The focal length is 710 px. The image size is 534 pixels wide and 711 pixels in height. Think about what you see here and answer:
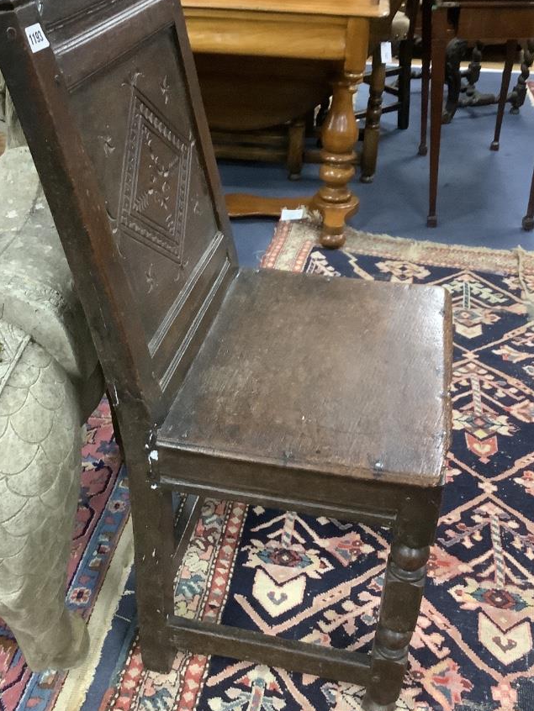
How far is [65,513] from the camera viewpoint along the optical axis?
103cm

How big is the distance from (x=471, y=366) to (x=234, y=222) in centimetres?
116

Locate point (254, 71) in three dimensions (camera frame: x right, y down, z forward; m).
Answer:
(-0.05, -1.15, 2.86)

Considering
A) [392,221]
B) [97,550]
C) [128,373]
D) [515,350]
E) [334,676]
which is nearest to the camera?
[128,373]

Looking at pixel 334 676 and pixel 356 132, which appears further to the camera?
pixel 356 132

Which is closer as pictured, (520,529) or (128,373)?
(128,373)

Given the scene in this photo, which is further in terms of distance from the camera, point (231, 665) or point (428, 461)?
point (231, 665)

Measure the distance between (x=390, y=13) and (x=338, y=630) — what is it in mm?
2138

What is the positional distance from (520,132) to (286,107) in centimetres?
137

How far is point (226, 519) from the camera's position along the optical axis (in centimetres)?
155

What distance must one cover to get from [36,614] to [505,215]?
242 centimetres

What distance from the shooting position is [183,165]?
1154 millimetres

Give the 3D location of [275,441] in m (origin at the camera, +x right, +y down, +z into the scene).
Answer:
(0.01, 0.12, 0.98)

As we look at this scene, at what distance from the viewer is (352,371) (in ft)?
3.70

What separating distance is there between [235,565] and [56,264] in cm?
72

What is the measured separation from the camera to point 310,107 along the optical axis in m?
2.93

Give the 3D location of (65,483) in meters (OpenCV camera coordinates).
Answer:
(-0.29, 0.18, 1.02)

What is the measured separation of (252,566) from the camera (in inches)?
57.1

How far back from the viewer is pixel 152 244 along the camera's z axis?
1.01 m

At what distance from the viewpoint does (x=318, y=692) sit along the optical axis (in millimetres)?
1229

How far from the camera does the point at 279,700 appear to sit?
3.98 feet

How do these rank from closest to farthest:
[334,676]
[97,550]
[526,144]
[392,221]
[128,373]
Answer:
[128,373] < [334,676] < [97,550] < [392,221] < [526,144]

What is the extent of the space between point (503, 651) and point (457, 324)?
111 centimetres
